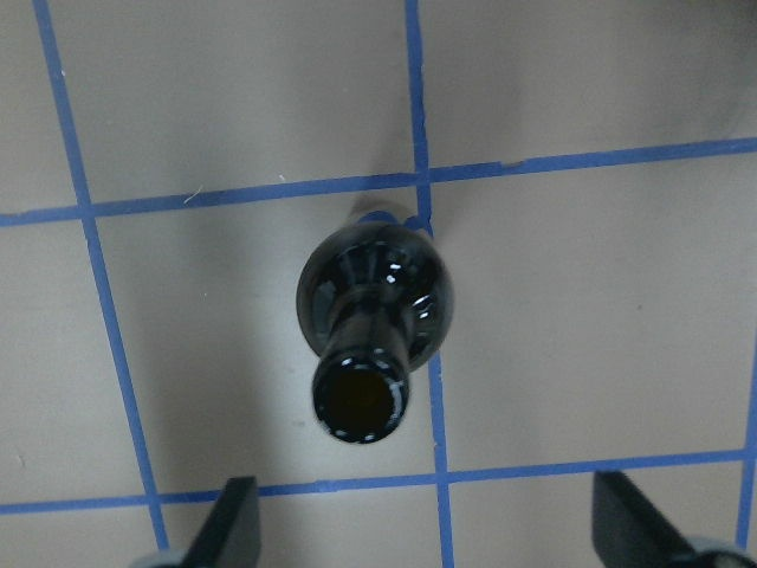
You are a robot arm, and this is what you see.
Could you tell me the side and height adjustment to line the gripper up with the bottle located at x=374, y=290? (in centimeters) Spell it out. left one centimetre and up five centimetres
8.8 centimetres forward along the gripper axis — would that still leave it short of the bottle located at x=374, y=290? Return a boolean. false
